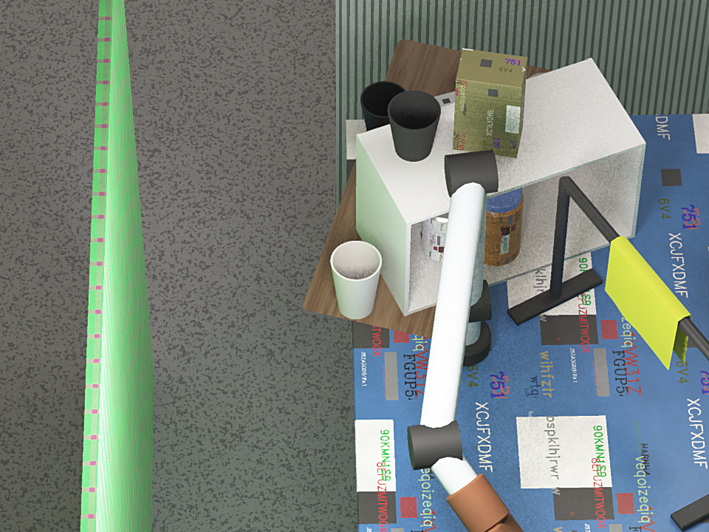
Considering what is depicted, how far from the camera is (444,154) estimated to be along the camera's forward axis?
4.758 meters

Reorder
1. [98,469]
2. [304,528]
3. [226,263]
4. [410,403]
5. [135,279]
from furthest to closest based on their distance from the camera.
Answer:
1. [226,263]
2. [304,528]
3. [135,279]
4. [410,403]
5. [98,469]

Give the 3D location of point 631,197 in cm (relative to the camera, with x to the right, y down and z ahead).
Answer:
(43.6, -10.8, 489.3)

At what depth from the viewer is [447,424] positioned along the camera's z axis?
4383 millimetres

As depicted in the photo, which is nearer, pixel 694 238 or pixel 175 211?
pixel 694 238

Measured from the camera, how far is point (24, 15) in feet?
20.455

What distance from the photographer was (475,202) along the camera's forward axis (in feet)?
14.670

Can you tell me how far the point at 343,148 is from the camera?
222.24 inches

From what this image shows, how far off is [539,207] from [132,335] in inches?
26.91

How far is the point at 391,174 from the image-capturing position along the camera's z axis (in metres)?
4.733

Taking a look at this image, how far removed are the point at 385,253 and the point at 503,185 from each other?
0.240 metres

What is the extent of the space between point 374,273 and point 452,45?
0.736 meters

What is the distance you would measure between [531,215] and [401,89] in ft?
0.985

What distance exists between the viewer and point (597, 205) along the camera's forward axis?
4.987 meters

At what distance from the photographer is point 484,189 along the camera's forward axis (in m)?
4.486

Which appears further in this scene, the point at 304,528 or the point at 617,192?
the point at 304,528

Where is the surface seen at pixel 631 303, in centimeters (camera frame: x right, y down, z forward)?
(40.9, 5.5, 458.9)

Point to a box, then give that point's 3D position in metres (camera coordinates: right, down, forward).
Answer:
(490, 102), at (0.204, -0.246, 4.662)
